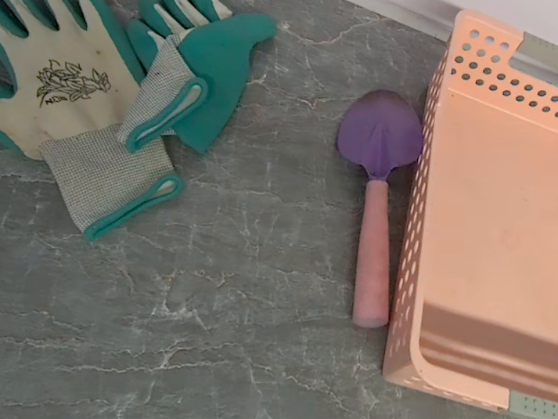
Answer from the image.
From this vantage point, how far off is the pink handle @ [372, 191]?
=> approximately 15.9 in
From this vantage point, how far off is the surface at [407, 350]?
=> approximately 12.2 in
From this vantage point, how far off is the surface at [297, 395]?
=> approximately 14.4 in
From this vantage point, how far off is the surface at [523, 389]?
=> approximately 15.0 in
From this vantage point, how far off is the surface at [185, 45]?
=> approximately 16.3 in
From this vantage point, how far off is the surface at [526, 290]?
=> approximately 16.3 in
